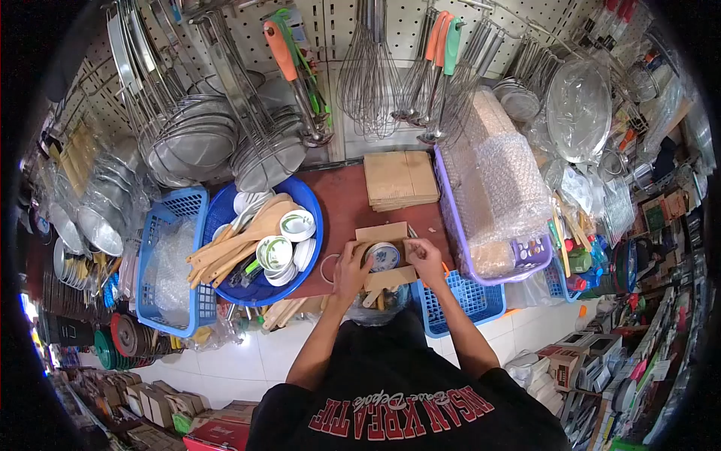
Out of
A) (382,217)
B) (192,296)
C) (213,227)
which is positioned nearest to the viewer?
(192,296)

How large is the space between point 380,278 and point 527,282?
0.857m

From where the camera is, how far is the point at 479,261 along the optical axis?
1.791 ft

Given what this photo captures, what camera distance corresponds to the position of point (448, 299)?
1.561 feet

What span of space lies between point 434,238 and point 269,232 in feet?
1.507

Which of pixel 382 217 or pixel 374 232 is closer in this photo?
pixel 374 232

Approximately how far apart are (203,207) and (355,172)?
477 mm

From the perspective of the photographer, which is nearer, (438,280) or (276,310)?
(438,280)

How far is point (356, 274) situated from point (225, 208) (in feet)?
1.353

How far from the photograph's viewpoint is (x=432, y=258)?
50.7 cm

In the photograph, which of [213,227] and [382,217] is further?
[382,217]

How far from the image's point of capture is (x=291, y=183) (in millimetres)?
577

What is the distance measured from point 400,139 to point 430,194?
24.6 cm

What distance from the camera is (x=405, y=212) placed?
703mm

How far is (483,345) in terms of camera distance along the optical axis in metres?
0.392

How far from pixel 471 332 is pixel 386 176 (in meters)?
0.471

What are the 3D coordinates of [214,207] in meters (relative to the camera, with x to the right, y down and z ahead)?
(-0.424, -0.053, 0.526)

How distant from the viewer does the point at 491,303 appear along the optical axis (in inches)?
39.04

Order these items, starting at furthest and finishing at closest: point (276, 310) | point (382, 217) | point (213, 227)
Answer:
point (276, 310)
point (382, 217)
point (213, 227)

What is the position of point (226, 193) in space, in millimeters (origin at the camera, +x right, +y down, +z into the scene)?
(-396, -92, 545)

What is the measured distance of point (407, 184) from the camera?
65.8 cm

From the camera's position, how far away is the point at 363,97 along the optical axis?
18.79 inches

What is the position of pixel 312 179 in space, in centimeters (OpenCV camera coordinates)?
(-18.7, -15.6, 72.5)
